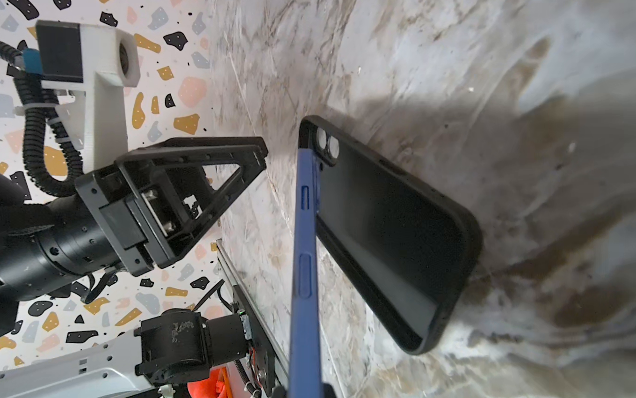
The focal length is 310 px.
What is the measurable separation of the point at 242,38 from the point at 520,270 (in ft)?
1.285

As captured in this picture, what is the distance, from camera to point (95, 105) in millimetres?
190

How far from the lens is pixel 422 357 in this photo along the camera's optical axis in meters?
0.154

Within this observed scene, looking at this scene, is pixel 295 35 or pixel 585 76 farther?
pixel 295 35

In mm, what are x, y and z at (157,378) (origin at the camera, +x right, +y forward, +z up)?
(-204, 376, -213)

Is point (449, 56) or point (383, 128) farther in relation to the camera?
point (383, 128)

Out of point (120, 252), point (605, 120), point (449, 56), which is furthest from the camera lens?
point (120, 252)

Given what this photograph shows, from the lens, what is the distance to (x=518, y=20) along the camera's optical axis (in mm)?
108

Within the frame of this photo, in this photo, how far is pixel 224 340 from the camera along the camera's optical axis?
1.411 ft

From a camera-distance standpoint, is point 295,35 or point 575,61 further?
point 295,35

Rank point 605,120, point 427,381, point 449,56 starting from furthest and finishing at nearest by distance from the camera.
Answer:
point 427,381
point 449,56
point 605,120

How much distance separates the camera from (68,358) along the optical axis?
1.173 feet

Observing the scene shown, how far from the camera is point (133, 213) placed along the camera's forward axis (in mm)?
179

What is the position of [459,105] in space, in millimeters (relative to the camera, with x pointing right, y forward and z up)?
(55, 128, 34)

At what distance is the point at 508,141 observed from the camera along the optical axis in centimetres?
11.2

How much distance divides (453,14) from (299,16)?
15.0 centimetres

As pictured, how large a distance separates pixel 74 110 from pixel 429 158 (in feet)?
0.710

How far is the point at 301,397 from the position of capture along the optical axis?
0.066 m

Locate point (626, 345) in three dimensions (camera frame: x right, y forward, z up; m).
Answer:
(0.083, 0.086, -0.037)

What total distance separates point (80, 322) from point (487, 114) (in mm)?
837

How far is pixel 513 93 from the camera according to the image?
4.34 inches

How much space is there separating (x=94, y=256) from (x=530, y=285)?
0.245 meters

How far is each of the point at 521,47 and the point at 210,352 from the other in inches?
17.82
